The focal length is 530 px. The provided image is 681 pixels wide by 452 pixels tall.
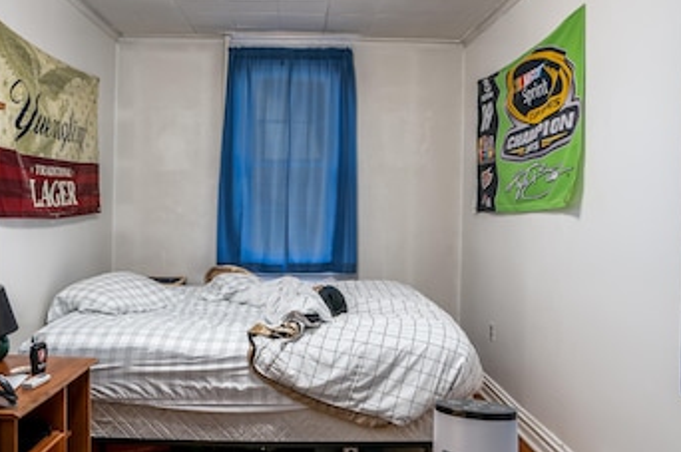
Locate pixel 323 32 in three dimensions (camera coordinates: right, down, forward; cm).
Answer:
(-14, -151, 406)

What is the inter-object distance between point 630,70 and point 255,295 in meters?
2.25

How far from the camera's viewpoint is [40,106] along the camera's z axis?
2.84m

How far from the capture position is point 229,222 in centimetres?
407

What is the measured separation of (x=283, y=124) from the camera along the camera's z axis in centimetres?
410

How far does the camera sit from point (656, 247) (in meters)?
2.03

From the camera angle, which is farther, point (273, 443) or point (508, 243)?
point (508, 243)

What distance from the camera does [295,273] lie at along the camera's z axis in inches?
164

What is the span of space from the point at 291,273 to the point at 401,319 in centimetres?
166

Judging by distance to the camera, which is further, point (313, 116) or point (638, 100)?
point (313, 116)

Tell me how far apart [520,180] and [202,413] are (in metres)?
2.16

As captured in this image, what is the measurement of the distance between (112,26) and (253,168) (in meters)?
1.49

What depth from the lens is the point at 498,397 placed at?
11.2 ft

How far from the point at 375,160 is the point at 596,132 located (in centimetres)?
206

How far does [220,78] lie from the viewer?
13.6ft

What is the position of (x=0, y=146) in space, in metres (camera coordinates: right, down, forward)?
(-1.65, -0.39, 2.45)

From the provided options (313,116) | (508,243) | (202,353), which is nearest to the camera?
(202,353)

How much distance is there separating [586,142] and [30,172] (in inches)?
111

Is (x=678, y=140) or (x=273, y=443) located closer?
(x=678, y=140)

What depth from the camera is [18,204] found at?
261 cm

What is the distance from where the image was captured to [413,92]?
14.0 feet

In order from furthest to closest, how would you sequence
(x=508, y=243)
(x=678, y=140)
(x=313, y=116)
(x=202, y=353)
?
(x=313, y=116), (x=508, y=243), (x=202, y=353), (x=678, y=140)

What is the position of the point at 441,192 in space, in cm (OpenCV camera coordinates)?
(80, -28, 433)
